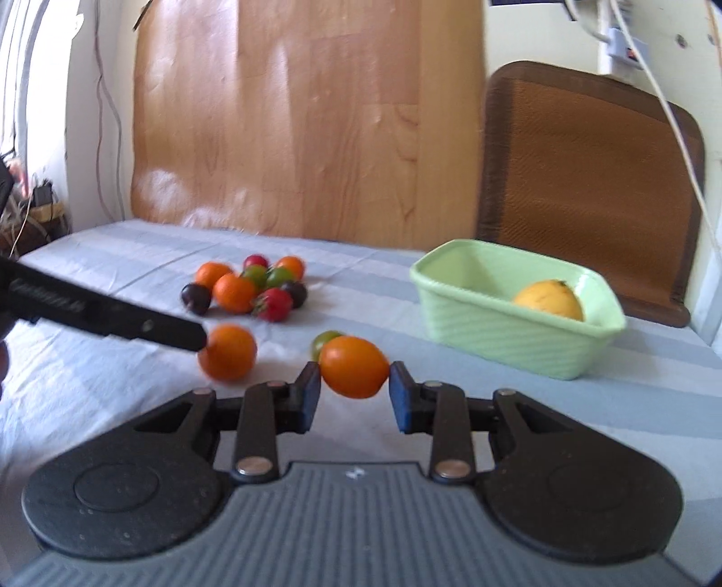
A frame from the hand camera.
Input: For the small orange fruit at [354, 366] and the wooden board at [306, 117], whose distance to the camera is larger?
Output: wooden board
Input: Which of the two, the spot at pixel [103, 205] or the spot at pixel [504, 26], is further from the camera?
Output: spot at pixel [103, 205]
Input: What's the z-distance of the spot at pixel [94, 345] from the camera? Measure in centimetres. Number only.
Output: 21.7
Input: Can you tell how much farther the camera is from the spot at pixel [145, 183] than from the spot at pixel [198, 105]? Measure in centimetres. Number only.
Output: 11.5
